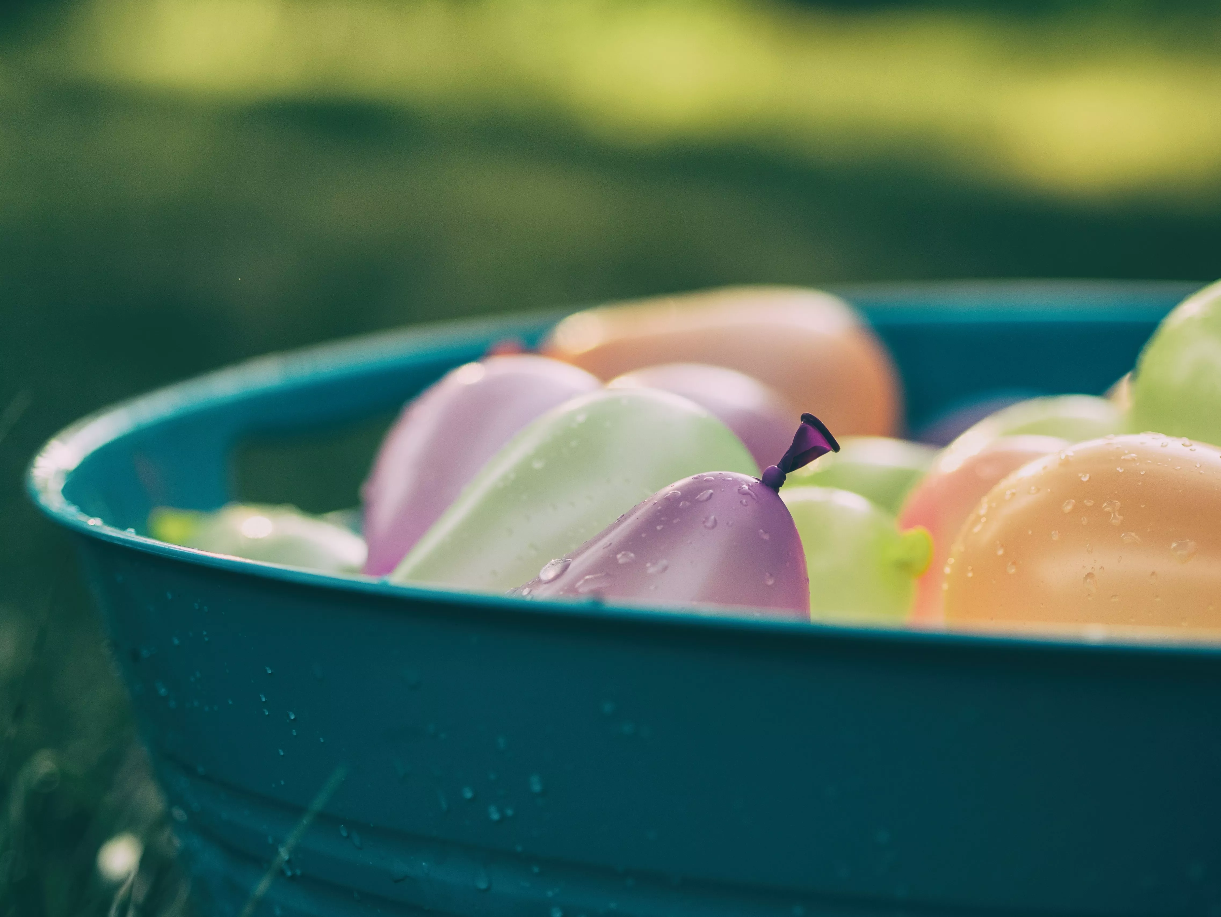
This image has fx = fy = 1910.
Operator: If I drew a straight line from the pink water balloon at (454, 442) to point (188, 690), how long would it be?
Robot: 12.4 cm
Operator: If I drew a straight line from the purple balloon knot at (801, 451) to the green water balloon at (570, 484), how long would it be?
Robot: 5.6 cm
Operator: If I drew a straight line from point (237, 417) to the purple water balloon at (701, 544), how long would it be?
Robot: 24.9 cm
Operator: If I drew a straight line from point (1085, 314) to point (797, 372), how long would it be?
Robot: 13.0 cm
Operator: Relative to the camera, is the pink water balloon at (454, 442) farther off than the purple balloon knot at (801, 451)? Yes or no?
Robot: yes
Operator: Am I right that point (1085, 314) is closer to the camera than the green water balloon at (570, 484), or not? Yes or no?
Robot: no
